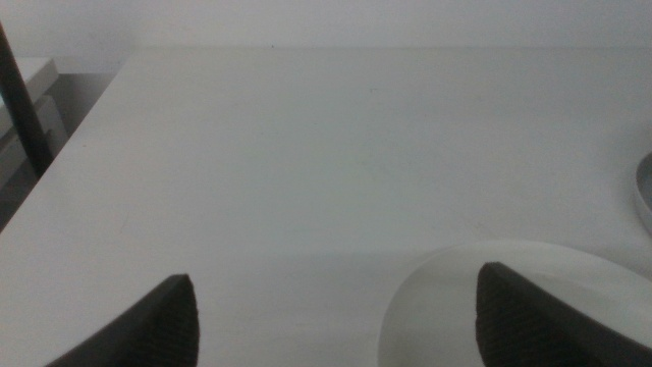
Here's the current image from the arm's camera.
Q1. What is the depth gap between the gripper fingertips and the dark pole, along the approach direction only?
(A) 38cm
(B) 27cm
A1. B

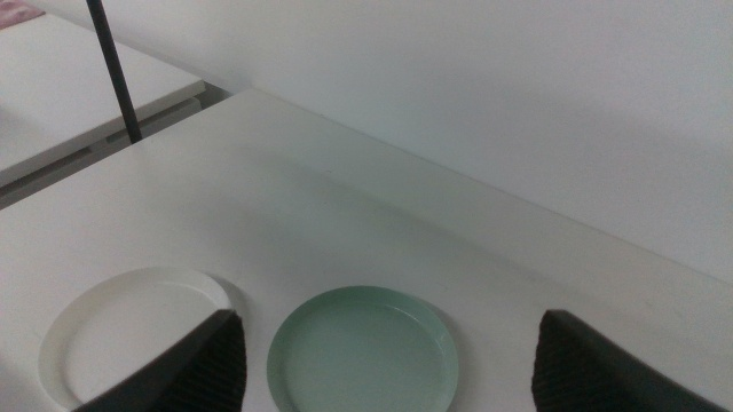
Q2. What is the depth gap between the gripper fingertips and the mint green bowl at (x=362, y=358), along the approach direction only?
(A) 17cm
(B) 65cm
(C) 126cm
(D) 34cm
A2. D

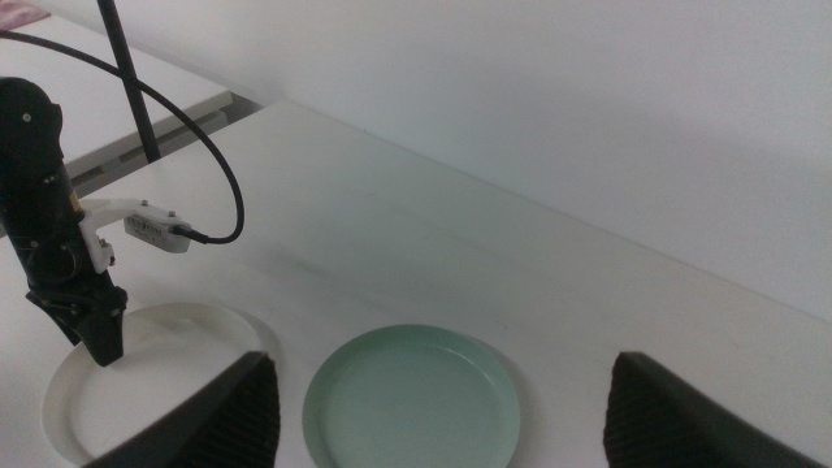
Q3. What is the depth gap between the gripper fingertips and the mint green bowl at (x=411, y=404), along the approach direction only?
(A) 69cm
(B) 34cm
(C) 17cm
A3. B

